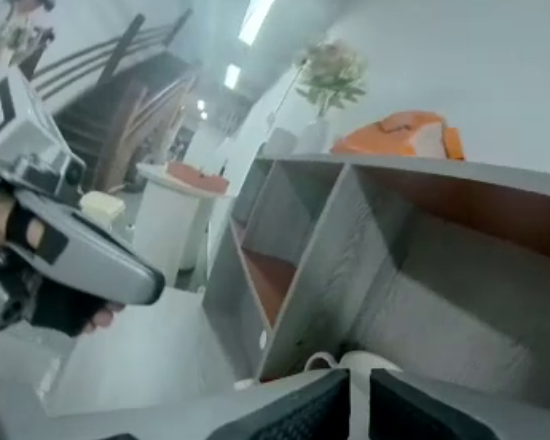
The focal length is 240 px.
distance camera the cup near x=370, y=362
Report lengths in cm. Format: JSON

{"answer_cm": 19.5}

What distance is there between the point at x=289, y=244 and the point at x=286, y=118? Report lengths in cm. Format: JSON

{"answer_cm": 106.7}

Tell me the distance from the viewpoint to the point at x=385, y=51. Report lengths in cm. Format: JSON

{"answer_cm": 54.5}

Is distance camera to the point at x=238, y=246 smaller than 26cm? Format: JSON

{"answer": false}

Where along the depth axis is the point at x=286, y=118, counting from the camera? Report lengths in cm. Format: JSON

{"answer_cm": 142.8}

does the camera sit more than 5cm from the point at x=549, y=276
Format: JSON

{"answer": true}

